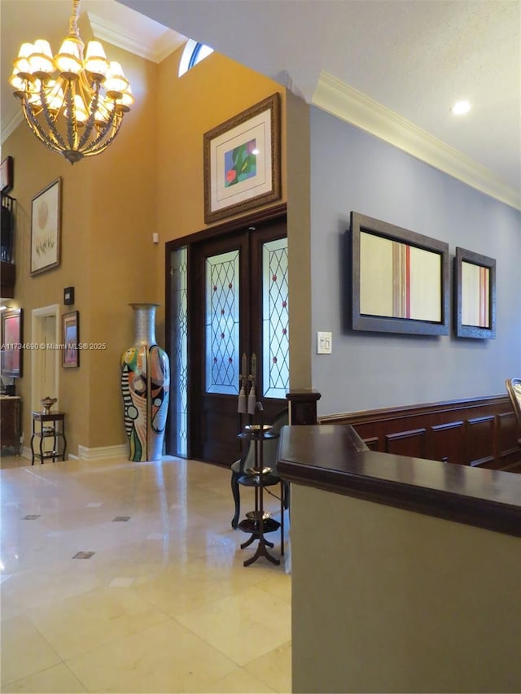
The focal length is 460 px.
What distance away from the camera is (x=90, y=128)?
3648 millimetres

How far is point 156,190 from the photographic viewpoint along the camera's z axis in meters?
5.63

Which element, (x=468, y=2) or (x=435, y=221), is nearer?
(x=468, y=2)

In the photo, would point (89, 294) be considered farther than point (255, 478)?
Yes

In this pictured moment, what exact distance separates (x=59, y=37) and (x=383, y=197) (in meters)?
5.01

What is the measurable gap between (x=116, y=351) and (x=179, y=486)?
6.53 ft

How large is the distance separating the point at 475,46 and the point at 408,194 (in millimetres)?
939

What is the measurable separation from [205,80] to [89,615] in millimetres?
4942

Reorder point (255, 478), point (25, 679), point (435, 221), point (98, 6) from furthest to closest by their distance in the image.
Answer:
1. point (98, 6)
2. point (435, 221)
3. point (255, 478)
4. point (25, 679)

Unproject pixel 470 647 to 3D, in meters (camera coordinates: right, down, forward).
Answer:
(0.31, 0.45, 0.69)

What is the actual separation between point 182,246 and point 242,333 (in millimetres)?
1411

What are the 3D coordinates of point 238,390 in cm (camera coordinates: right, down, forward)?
(-21, 44, 455)

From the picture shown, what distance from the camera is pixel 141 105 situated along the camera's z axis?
5469 mm

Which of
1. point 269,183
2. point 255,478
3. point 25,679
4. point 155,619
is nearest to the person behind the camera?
point 25,679

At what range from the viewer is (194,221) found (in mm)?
5016

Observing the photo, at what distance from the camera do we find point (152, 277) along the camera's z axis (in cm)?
555

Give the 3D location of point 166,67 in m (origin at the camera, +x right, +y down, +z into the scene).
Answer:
(-1.13, -3.35, 5.49)

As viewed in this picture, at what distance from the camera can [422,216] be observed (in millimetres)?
3176

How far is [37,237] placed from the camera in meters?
6.64

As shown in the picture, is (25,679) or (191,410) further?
(191,410)

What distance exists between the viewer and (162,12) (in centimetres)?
180

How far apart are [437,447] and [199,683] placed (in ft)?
7.30

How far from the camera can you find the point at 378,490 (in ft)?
2.56
